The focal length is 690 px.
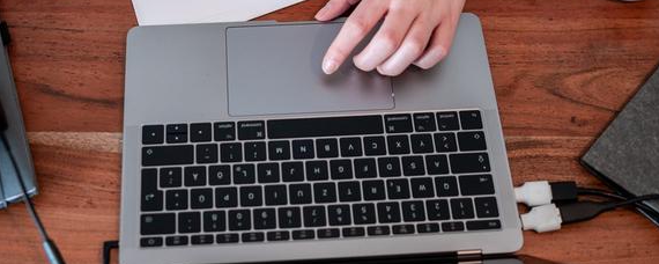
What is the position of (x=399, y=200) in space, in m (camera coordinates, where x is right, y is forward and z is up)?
(0.06, 0.63, -0.06)

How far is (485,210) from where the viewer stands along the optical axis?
2.08 feet

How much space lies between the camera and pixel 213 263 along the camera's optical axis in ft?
1.95

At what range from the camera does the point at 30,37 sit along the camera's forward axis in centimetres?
67

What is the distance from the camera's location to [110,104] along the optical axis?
0.66 m

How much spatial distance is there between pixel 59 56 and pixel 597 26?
22.0 inches

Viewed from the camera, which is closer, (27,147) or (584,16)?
(27,147)

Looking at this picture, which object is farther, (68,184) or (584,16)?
(584,16)

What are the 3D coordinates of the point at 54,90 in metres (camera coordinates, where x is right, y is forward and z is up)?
(-0.27, 0.66, 0.04)

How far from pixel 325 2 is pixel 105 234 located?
321mm

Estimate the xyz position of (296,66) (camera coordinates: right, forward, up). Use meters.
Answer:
(-0.03, 0.68, 0.06)

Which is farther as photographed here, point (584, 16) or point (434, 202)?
point (584, 16)

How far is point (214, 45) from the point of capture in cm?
68

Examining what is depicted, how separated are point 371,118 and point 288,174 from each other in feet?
0.32

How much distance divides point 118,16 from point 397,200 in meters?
0.34

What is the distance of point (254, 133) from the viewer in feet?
2.10

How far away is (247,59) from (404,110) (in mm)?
160

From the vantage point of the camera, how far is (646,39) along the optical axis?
738 millimetres

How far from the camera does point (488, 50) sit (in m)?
0.72

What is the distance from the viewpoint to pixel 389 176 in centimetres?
63

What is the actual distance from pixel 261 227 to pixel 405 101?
187mm
